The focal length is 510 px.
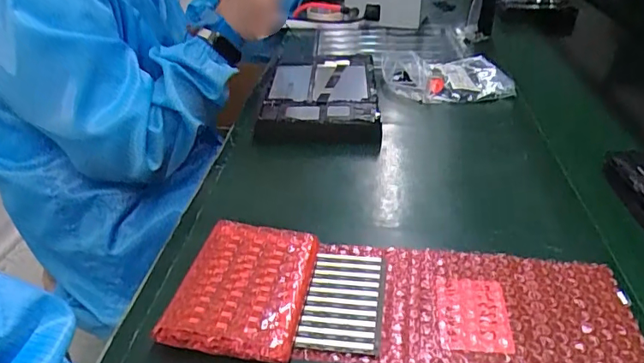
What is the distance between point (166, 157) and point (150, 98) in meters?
0.074

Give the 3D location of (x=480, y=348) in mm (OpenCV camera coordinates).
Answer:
(110, 116, 352)

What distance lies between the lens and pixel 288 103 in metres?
0.669

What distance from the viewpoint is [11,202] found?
70.0cm

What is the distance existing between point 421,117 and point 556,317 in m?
0.363

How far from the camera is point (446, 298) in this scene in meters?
0.393

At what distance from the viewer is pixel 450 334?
36.2cm

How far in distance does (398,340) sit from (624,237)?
24.0 cm

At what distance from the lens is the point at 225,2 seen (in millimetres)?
854

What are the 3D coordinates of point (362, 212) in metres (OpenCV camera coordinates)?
(0.039, 0.030, 0.486)

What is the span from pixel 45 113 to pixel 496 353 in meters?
0.535

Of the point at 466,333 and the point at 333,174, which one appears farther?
the point at 333,174

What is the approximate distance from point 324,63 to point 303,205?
338mm

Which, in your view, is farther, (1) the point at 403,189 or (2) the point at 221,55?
(2) the point at 221,55

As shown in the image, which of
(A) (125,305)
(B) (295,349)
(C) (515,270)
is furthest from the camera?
(A) (125,305)

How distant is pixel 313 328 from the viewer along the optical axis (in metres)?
0.369

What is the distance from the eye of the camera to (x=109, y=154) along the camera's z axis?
0.595 m

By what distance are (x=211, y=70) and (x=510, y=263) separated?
41.3 centimetres

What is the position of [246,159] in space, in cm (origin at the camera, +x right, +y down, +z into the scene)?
(-9.1, -2.6, 61.3)

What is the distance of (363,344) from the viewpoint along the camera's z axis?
354 mm

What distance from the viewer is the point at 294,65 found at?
81.4 cm

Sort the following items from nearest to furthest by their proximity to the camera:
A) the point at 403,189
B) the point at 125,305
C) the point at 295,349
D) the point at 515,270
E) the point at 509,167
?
the point at 295,349 → the point at 515,270 → the point at 403,189 → the point at 509,167 → the point at 125,305

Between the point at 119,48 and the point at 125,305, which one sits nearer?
the point at 119,48
